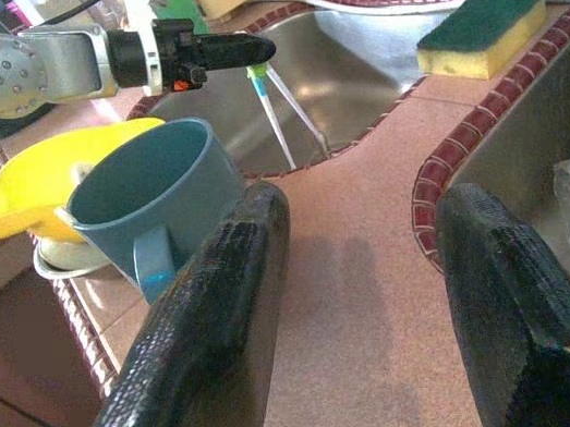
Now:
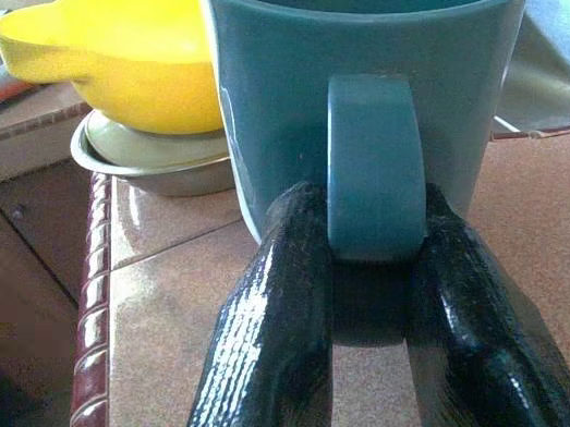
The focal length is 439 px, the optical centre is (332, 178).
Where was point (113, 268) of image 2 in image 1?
[99, 333]
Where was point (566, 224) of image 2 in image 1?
[346, 206]
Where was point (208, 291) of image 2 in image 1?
hidden
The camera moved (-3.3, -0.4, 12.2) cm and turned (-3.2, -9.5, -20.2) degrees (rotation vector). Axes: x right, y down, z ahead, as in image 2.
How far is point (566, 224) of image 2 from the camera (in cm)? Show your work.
Same point in image 1: (346, 206)
Lens distortion: small
Without the rotation = (346, 206) rotated by (3.2, 9.5, 20.2) degrees = (412, 198)
Disparity in x = 412 - 566 = -154 px
Pixels from centre = 412 - 332 = 80 px
Depth = (focal length · move right - pixels from centre · move ahead) / disparity = (439 · (-3.3) - 80 · 12.2) / (-154) = (-1448.7 - 976) / (-154) = -2424.7 / (-154) = 15.7 cm
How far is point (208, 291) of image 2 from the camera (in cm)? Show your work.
Same point in image 1: hidden, so can't triangulate
Estimated depth ≈ 16.3 cm
